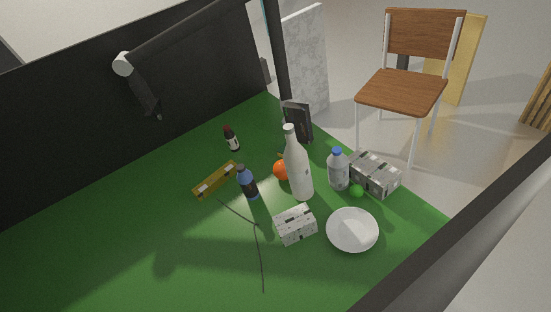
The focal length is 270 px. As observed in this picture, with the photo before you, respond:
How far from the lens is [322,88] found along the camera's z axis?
2.299 m

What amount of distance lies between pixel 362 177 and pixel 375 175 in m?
0.044

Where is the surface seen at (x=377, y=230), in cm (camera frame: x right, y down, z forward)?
(29.2, 21.2, 77.0)

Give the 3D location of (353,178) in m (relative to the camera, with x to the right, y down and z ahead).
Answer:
(0.266, 0.077, 0.924)

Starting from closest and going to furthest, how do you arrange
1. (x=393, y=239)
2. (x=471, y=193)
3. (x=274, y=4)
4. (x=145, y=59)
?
1. (x=393, y=239)
2. (x=274, y=4)
3. (x=145, y=59)
4. (x=471, y=193)

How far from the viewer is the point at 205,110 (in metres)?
1.334

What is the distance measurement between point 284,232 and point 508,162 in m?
1.703

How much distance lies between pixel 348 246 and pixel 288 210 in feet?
0.651

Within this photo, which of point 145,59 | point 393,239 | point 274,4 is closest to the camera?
point 393,239

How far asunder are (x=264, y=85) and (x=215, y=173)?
2.060ft

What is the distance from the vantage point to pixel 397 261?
28.45 inches

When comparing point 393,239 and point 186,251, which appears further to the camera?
point 186,251

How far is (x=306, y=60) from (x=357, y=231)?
1.570 meters

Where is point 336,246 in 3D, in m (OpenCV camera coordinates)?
(0.172, 0.256, 0.762)

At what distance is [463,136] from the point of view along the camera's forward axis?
6.233ft

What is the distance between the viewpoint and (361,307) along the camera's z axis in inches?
10.47

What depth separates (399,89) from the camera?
1.678 m

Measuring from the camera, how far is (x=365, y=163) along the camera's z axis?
0.886 m

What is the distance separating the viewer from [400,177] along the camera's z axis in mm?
848

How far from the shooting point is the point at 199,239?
899 millimetres

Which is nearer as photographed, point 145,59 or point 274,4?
point 274,4

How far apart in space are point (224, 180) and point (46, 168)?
0.728 m
